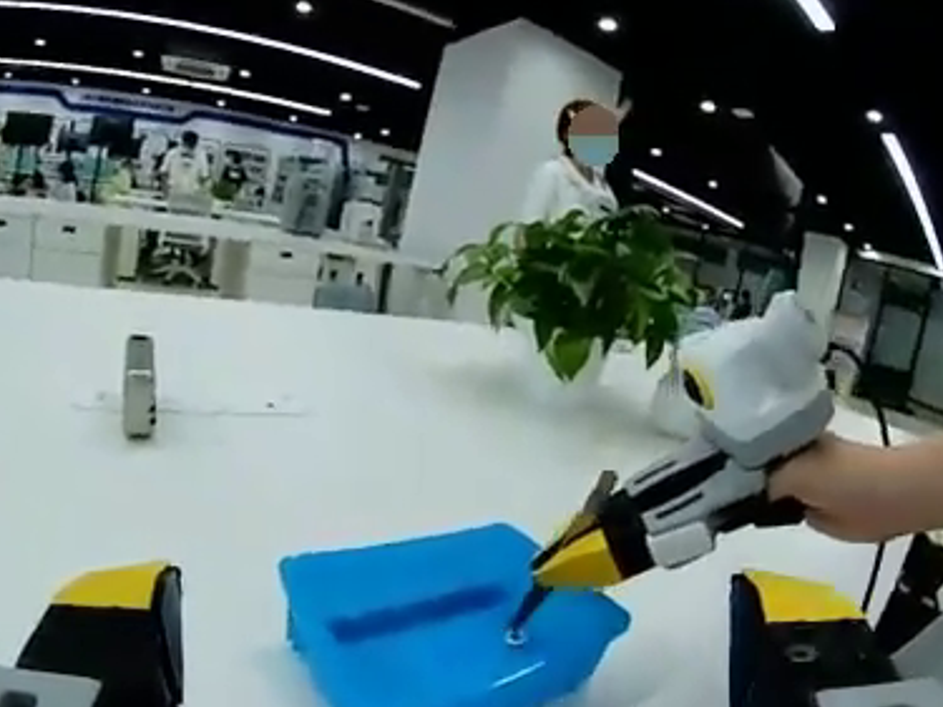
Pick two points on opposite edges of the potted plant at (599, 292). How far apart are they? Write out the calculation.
Real size: about 32.1 cm
Edges: (489, 310), (687, 279)
Size in the image = sqrt((687 - 489)^2 + (310 - 279)^2) = 200 px
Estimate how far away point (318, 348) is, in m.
0.851
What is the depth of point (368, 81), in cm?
499.5
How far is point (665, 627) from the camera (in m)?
0.319
